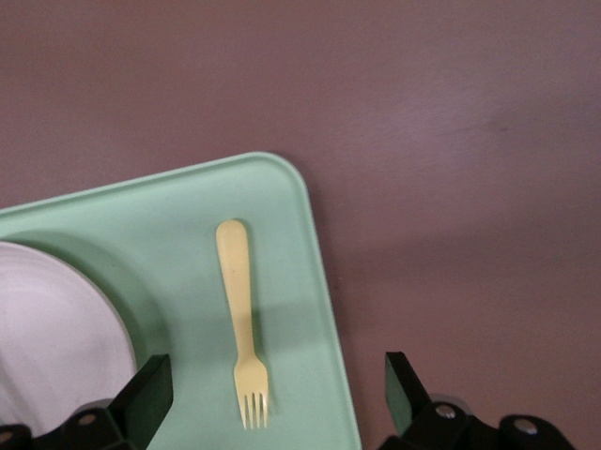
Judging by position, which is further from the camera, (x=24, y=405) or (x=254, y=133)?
(x=24, y=405)

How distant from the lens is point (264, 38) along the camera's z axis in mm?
248

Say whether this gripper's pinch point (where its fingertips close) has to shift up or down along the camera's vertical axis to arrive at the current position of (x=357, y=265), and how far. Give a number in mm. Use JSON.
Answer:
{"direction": "up", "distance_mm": 31}

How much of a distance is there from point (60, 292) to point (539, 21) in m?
0.39

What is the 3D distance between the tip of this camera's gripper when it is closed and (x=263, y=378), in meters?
0.12

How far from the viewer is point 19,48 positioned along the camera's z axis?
0.835 feet

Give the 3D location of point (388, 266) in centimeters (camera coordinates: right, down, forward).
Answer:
(6.3, 2.9, 26.6)

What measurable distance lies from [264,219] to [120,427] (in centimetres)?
16.7

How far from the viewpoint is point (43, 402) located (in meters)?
0.28

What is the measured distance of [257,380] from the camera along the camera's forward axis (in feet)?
0.90

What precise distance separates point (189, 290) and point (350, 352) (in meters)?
0.13

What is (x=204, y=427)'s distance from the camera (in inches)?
11.14

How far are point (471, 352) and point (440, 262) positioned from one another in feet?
0.24

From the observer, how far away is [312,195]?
261mm

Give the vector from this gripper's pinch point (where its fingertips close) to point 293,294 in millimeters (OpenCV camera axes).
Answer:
(4, -10, 103)

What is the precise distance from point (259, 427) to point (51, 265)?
199 millimetres

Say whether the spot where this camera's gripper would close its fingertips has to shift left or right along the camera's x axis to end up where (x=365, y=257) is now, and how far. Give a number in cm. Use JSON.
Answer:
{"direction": "right", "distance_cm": 5.7}

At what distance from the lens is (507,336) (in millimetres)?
270

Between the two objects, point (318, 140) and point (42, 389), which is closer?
point (318, 140)

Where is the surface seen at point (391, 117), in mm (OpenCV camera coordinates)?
(61, -76, 252)

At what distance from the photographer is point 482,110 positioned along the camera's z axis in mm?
249

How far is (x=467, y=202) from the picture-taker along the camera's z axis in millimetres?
258

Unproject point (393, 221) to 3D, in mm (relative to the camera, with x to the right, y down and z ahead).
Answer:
(65, -3, 261)

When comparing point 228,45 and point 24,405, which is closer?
point 228,45

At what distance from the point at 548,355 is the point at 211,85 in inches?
12.48
